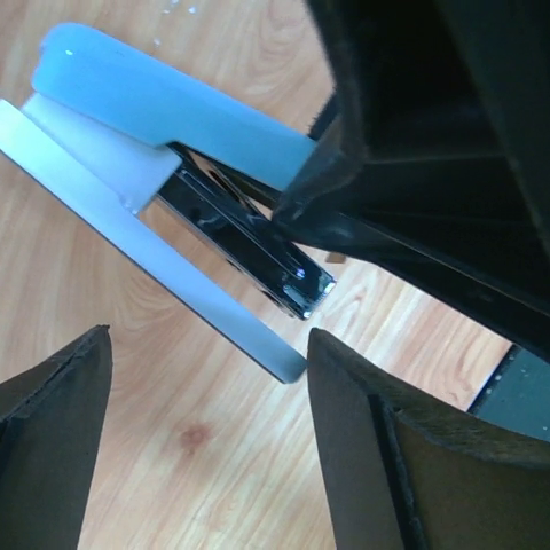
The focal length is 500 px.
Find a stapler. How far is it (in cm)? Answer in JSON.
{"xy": [124, 134], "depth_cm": 11.9}
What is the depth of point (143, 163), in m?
0.120
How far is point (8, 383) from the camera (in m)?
0.098
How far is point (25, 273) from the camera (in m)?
0.211
